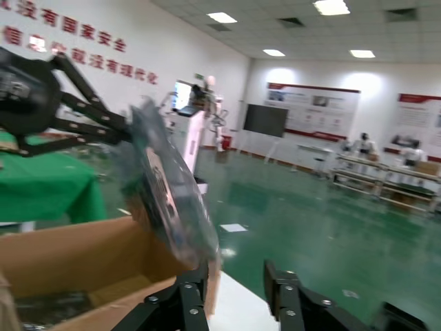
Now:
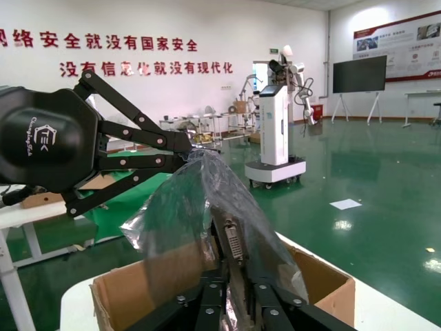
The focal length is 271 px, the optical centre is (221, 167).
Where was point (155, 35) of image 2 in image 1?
[81, 21]
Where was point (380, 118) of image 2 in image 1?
[275, 160]
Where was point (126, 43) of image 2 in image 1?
[43, 16]
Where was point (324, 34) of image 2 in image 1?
[245, 76]
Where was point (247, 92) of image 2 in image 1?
[166, 107]
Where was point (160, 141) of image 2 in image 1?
[104, 117]
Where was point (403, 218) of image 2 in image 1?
[276, 246]
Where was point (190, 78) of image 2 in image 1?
[110, 77]
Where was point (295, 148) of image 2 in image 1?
[201, 170]
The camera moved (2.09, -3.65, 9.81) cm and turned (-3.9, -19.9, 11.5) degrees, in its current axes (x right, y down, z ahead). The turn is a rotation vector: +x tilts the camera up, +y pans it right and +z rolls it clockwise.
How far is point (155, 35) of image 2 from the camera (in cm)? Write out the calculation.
Same point in image 1: (81, 21)
Lens distortion: small
With the camera's turn undone = (81, 21) rotated by (3.9, 19.9, -11.5) degrees = (158, 36)
Shift in x = 158 - 155 = 3 px, too small to triangulate
Estimated depth ~ 564.3 cm
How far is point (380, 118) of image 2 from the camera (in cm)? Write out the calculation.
Same point in image 1: (275, 160)
Lens distortion: small
With the camera's turn undone = (275, 160) rotated by (3.9, 19.9, -11.5) degrees = (380, 116)
Shift in y = 116 - 118 = -2 px, too small to triangulate
Estimated depth ~ 689.3 cm
